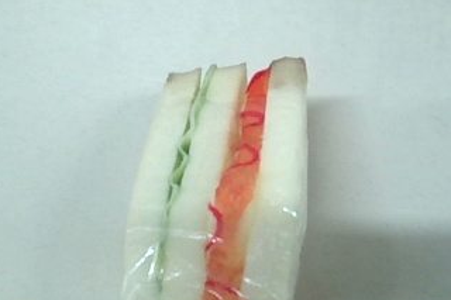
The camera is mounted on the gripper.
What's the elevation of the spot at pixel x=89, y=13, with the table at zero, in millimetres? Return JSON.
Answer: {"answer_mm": 0}
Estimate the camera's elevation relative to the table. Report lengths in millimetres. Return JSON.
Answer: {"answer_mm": 226}
